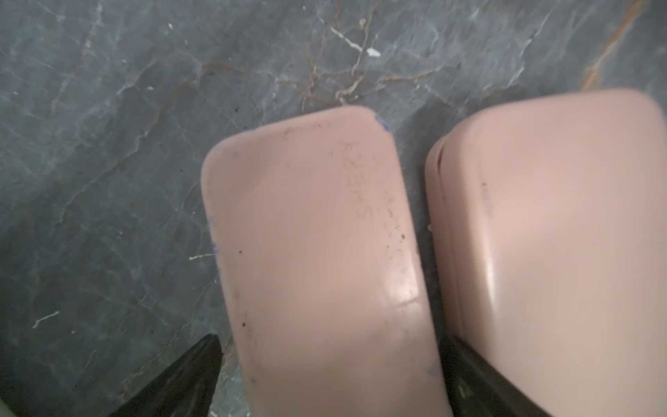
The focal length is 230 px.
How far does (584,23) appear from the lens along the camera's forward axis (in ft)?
0.332

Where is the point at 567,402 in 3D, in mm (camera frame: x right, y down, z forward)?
(77, 59, 76)

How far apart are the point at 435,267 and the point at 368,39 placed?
10.0cm

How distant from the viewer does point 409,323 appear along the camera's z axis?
0.251 feet

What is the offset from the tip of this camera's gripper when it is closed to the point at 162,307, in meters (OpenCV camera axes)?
(-0.079, -0.008, 0.014)

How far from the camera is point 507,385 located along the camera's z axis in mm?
66

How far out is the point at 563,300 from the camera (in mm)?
76

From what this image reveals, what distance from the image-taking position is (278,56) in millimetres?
105

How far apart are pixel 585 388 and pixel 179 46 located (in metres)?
0.199

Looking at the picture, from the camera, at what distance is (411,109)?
10.4cm

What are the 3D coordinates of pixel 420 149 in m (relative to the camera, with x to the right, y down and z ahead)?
(0.040, -0.026, 0.105)

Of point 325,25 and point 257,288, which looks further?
point 325,25

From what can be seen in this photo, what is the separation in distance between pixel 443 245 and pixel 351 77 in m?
0.079

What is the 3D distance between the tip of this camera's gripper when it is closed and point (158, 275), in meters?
0.085

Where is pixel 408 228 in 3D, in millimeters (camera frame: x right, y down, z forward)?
(25, 6, 77)

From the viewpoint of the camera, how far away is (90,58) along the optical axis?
0.350ft

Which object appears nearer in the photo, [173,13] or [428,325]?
[428,325]

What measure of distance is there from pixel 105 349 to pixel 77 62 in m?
0.126

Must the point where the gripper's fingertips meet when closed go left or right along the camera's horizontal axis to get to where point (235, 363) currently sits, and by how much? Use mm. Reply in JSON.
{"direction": "left", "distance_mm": 45}

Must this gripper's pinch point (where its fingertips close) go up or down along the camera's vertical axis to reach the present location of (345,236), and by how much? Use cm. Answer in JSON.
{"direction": "up", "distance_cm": 4.2}

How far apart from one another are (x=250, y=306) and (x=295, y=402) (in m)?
0.034

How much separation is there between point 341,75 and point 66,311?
0.543 ft

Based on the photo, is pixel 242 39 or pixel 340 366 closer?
pixel 340 366

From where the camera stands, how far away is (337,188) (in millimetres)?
78

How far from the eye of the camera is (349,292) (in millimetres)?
77
